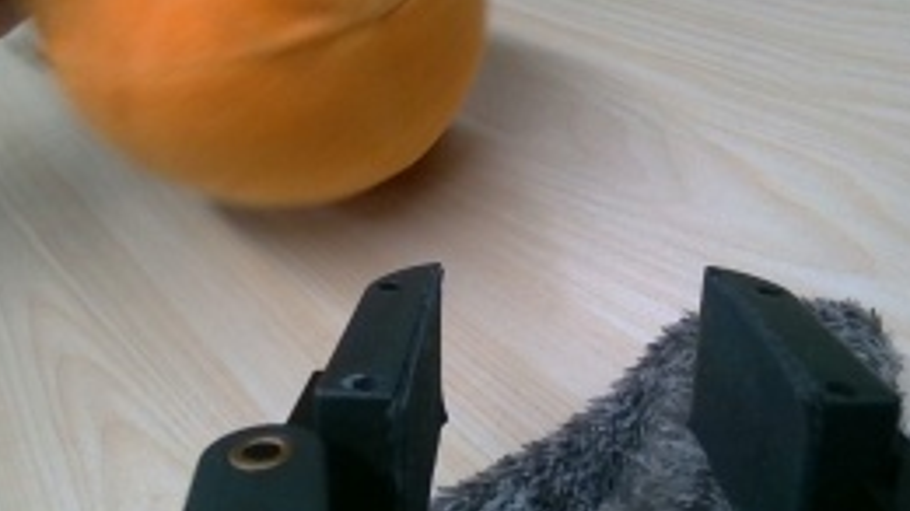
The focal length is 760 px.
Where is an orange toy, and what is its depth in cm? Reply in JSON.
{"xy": [264, 40], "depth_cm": 19.0}
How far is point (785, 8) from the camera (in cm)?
27.5
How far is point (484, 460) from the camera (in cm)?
18.5
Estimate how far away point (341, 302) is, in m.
0.236
